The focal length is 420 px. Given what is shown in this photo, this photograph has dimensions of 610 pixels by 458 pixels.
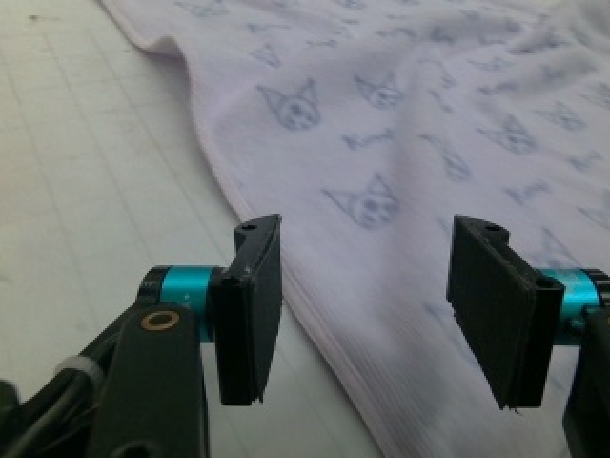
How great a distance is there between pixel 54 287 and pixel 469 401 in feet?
0.399

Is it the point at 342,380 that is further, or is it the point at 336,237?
the point at 336,237

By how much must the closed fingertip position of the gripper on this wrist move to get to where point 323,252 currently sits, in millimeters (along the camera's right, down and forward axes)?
(-9, 1, 29)

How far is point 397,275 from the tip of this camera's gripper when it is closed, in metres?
0.033

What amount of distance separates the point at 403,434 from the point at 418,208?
86 millimetres

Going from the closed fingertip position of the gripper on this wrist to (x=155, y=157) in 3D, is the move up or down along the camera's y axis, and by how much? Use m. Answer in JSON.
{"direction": "up", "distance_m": 0.035}

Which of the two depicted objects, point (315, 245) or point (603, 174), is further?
point (603, 174)

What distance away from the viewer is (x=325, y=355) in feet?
0.386

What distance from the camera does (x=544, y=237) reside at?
164 mm

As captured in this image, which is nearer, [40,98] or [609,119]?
[40,98]

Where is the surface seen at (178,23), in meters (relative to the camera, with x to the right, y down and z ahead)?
(-0.071, -0.115, 0.234)

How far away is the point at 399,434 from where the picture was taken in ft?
0.348

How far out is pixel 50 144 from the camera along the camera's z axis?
0.515 feet

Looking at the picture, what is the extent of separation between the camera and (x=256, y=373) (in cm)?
7.4

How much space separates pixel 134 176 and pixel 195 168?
22mm

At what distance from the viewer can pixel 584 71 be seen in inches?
11.15

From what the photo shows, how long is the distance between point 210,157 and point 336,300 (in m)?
0.078

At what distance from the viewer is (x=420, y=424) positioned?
10.8cm

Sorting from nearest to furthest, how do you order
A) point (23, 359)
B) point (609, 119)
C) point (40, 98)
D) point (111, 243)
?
point (23, 359) → point (111, 243) → point (40, 98) → point (609, 119)

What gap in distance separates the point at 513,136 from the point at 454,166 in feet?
0.175

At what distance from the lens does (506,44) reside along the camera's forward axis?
28.3 centimetres

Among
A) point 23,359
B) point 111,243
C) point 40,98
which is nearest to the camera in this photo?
point 23,359

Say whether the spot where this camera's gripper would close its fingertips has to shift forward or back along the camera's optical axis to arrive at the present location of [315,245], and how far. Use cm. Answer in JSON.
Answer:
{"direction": "forward", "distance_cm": 3.1}

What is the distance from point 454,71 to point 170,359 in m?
0.244

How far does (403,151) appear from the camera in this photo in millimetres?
188

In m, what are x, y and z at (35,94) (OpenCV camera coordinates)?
(-0.111, -0.055, 0.175)

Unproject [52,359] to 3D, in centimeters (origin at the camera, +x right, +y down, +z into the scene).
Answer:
(-6.3, 3.3, 10.7)
